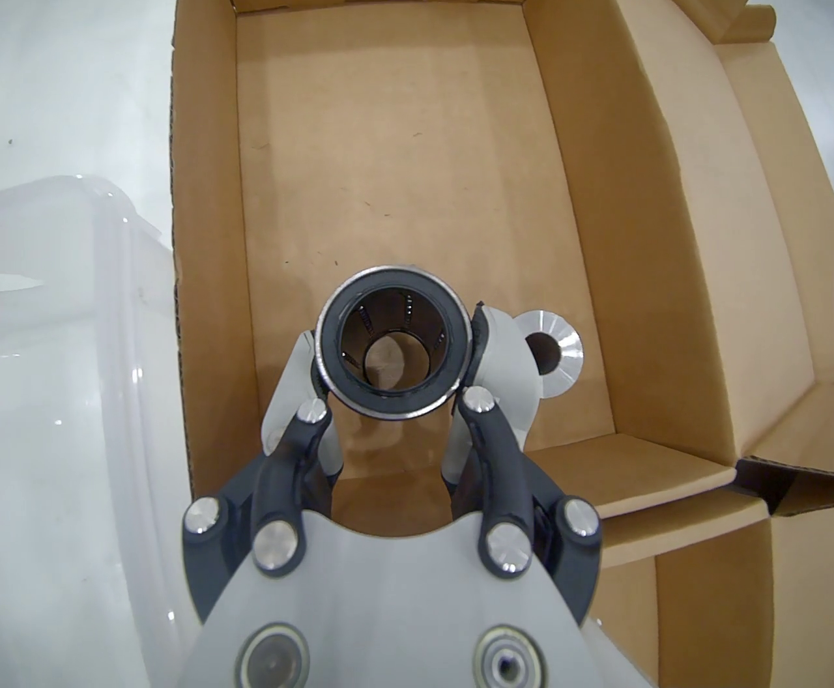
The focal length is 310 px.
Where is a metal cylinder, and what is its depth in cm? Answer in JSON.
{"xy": [404, 343], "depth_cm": 17.8}
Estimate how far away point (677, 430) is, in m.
0.14
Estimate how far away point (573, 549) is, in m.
0.06
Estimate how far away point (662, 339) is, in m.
0.15
